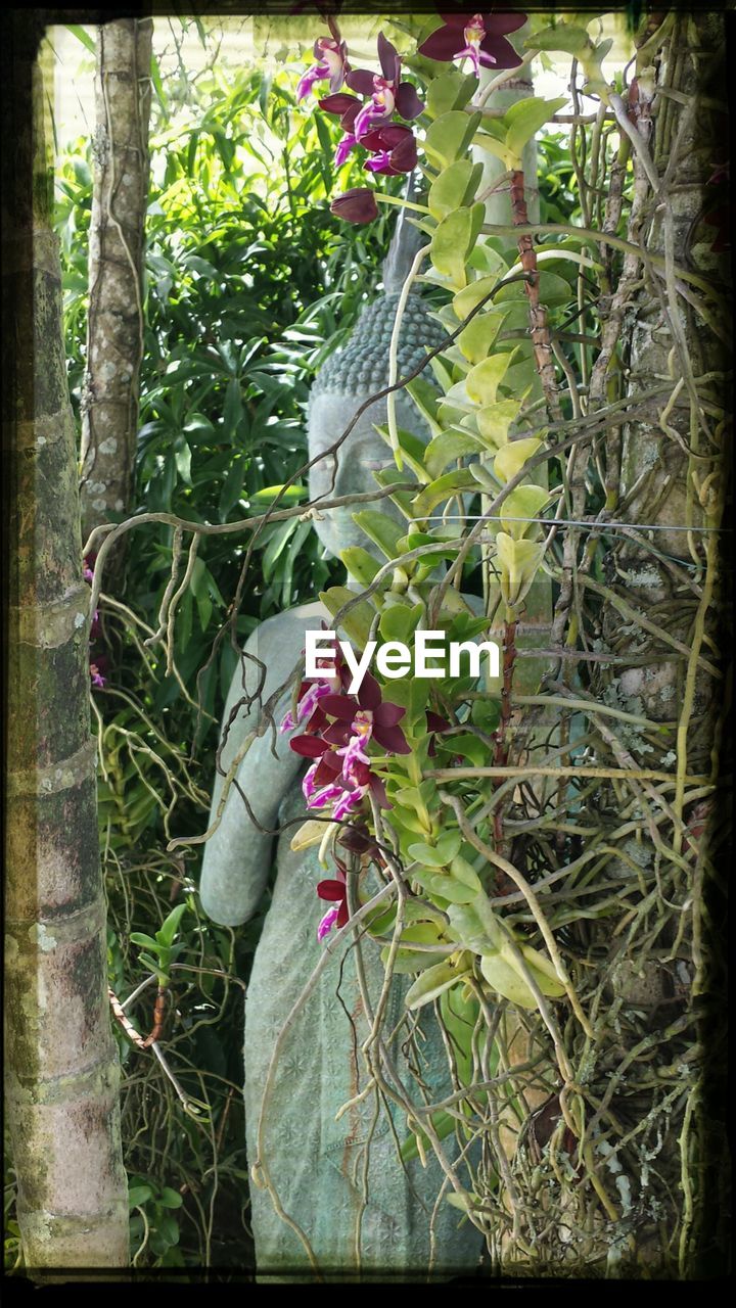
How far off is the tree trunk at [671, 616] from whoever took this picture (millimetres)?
1465 mm
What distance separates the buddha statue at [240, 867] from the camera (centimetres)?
159.4 cm
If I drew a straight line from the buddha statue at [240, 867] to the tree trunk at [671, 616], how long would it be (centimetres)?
43.4 cm
